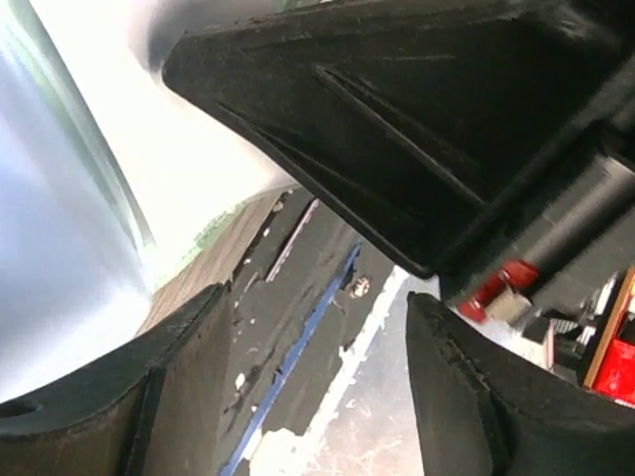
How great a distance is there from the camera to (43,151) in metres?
0.119

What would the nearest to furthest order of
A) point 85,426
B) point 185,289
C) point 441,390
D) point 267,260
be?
point 85,426 < point 441,390 < point 185,289 < point 267,260

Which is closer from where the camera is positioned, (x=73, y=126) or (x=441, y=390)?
(x=441, y=390)

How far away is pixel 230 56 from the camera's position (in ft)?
0.410

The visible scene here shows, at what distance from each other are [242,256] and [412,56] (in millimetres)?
104

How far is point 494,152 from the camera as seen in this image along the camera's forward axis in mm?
121

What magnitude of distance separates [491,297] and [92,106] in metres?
0.096

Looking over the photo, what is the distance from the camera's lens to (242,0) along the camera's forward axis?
0.498 ft

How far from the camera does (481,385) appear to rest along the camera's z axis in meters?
0.082

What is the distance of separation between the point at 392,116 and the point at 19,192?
76mm

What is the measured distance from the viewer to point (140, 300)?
154 mm

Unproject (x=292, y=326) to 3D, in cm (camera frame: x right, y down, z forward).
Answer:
(-1.0, 3.5, 23.9)

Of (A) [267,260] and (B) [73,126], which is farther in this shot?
(A) [267,260]

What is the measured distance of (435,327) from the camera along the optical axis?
0.111m

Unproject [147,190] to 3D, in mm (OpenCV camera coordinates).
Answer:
(-42, -12, 148)

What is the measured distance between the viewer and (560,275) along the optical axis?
0.399 feet

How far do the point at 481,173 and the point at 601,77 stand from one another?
0.030 m

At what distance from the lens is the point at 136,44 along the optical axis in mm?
132

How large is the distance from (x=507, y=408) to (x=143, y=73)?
0.352 ft

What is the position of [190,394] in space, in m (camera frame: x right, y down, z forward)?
(-0.022, 0.027, 0.103)

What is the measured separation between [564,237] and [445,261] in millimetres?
26

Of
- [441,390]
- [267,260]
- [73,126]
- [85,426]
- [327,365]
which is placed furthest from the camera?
[327,365]

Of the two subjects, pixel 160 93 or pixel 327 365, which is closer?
pixel 160 93
